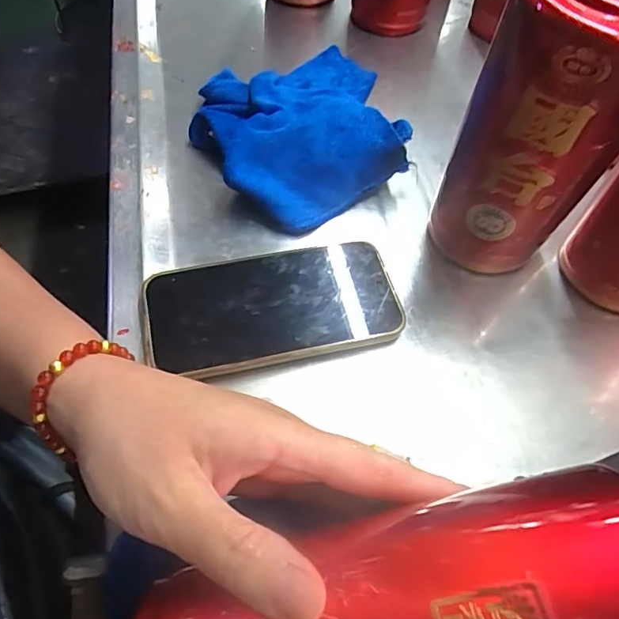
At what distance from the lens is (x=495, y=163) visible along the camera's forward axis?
28.3cm

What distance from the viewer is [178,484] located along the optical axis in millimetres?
165

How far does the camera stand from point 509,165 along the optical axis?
0.28 metres

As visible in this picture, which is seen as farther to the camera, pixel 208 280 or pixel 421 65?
pixel 421 65

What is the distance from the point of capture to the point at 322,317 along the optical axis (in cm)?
31.9

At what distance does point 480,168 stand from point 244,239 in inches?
6.32

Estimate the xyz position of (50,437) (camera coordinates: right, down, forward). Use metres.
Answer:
(-0.111, 0.054, 0.207)

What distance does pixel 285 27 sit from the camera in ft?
1.73

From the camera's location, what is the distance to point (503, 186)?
288 millimetres

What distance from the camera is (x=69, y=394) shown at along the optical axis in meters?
0.19

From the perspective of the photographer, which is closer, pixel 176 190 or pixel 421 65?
pixel 176 190

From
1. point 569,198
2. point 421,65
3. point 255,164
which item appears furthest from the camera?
point 421,65

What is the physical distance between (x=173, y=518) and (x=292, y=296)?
18.5 centimetres

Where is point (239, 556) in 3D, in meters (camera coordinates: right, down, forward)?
(-0.022, 0.075, 0.153)

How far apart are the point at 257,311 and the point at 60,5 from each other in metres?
1.76

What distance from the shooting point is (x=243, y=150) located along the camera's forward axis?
35.4 centimetres

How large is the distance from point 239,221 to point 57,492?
8.87 inches

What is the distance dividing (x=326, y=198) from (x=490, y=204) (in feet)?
0.38

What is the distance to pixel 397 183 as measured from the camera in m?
0.40

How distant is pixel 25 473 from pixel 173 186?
229mm

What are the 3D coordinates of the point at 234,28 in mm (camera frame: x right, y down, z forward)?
(-197, -710, 1262)

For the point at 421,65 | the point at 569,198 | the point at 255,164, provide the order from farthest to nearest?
the point at 421,65, the point at 255,164, the point at 569,198

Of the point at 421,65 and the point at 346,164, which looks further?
the point at 421,65
